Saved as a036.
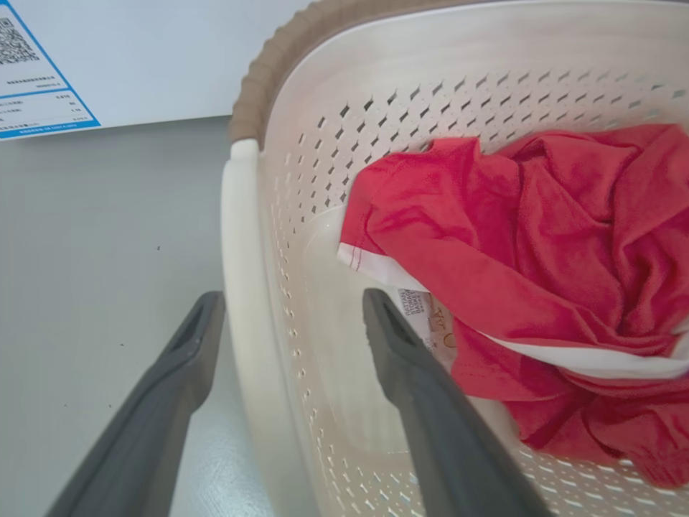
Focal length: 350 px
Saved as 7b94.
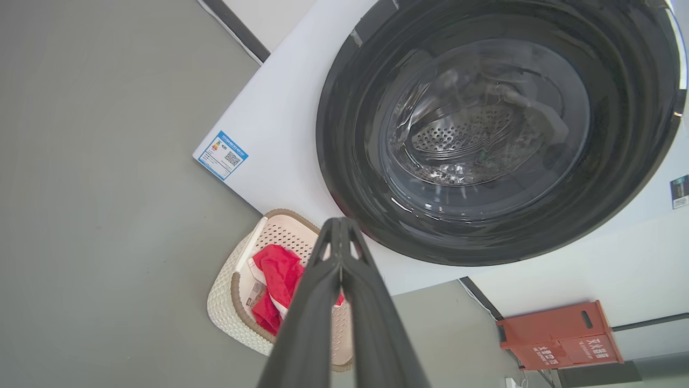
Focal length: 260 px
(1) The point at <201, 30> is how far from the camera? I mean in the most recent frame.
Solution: roughly 77.7 cm
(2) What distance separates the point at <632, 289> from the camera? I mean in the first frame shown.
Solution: roughly 20.2 cm
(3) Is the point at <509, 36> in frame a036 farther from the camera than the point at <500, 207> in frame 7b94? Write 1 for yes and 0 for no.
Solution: 0
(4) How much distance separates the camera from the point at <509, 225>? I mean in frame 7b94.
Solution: roughly 50.4 cm
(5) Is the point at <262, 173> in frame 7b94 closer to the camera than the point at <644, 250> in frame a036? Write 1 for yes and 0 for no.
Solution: 0
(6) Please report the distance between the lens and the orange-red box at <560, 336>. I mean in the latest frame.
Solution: roughly 166.2 cm
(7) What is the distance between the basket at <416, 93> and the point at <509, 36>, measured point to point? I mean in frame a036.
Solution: roughly 4.7 cm
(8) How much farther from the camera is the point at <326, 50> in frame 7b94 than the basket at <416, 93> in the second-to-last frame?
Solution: 20.0 cm
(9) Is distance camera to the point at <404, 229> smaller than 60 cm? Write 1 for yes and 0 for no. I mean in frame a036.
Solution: 1
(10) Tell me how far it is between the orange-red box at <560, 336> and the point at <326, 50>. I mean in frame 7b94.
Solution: roughly 221.3 cm
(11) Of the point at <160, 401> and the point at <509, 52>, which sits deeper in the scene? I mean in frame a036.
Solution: the point at <509, 52>
